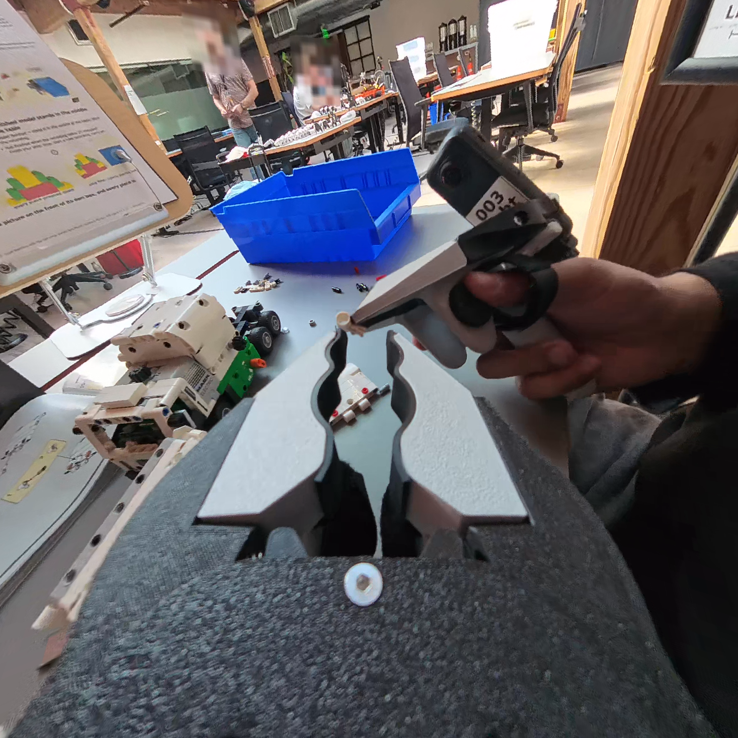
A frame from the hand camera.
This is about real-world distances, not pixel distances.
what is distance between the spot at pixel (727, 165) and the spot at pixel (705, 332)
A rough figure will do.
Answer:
61 cm
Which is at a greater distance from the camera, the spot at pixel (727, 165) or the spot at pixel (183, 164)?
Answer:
The spot at pixel (183, 164)
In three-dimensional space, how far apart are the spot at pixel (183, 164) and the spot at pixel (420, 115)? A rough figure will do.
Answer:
319 cm
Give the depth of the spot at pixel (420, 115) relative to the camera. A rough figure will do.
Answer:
261 cm
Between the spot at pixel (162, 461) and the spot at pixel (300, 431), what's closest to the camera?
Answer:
The spot at pixel (300, 431)
